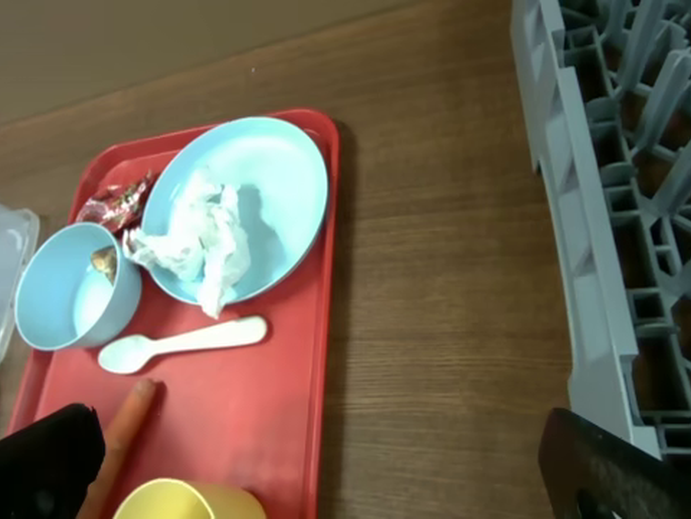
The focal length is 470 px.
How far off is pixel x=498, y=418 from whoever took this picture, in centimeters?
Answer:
about 30.3 cm
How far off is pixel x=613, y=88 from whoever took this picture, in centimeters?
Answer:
about 35.2 cm
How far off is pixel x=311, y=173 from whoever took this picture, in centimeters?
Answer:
about 40.8 cm
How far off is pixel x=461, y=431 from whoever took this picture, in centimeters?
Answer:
about 30.6 cm
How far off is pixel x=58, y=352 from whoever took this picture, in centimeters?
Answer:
about 43.1 cm
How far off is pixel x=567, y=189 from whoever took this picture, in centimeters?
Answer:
about 27.1 cm
